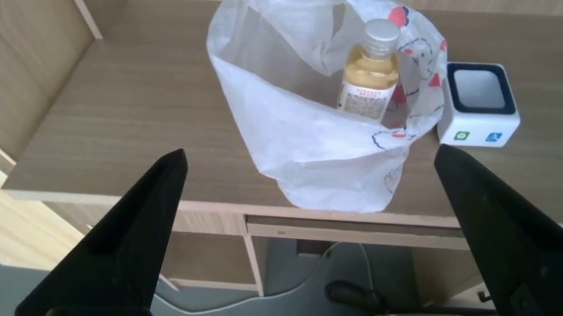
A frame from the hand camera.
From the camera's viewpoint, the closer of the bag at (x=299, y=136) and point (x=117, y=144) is the bag at (x=299, y=136).
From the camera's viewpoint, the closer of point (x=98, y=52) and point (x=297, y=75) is point (x=297, y=75).
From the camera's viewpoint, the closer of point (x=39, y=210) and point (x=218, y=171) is point (x=218, y=171).
